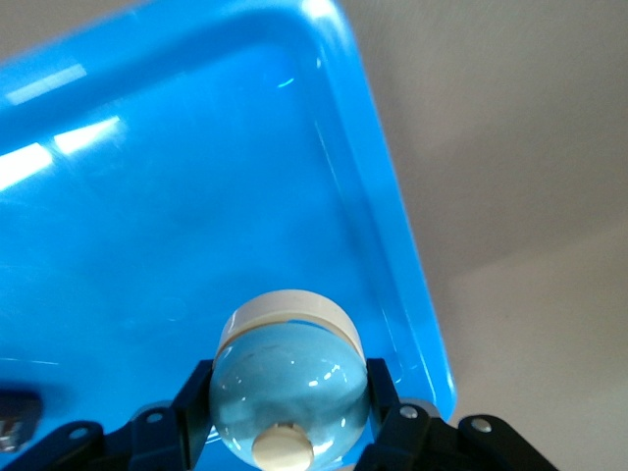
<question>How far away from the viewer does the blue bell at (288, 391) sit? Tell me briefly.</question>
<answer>Depth: 0.117 m.</answer>
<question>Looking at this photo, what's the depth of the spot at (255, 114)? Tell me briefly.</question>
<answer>Approximately 0.177 m.</answer>
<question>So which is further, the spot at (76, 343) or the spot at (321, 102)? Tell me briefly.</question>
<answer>The spot at (76, 343), I'd say.</answer>
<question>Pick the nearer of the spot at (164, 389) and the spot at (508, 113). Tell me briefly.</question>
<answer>The nearer one is the spot at (508, 113).</answer>
